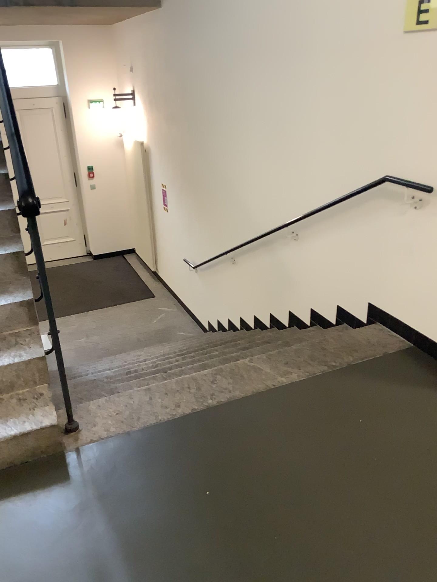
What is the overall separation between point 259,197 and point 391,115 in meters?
1.61

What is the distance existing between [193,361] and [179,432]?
993 millimetres

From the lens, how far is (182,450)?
6.62 ft

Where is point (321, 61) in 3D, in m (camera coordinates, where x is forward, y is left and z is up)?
(2.97, -0.64, 1.38)

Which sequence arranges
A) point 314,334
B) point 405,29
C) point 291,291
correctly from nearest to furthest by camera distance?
point 405,29 → point 314,334 → point 291,291

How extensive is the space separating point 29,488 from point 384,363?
1795mm

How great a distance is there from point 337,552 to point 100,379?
1764 mm

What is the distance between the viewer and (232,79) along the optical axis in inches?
162

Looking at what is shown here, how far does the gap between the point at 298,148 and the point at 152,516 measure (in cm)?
256

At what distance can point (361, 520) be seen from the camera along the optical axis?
5.52ft

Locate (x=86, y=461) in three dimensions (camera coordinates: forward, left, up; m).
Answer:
(1.97, 0.53, -0.72)

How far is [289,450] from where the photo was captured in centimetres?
200

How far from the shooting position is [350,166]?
2.91m

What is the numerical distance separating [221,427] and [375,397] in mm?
760

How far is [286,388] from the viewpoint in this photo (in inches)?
94.4

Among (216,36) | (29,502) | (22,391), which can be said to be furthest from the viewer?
(216,36)

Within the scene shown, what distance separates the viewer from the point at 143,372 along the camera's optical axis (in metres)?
3.00

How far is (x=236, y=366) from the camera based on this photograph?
2.65 meters

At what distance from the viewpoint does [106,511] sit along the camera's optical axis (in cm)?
174

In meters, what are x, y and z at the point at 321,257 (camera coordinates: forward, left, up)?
(3.40, -0.73, 0.20)

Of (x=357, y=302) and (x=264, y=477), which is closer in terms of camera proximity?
(x=264, y=477)

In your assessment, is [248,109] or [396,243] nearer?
[396,243]
